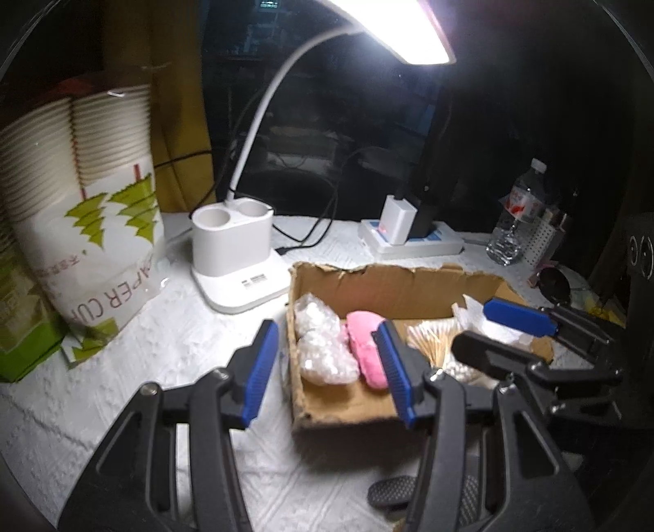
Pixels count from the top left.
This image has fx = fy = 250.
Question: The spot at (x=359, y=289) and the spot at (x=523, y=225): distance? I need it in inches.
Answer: 15.1

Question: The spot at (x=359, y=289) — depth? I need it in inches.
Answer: 9.0

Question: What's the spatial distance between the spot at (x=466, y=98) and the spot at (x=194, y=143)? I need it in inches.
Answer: 18.6

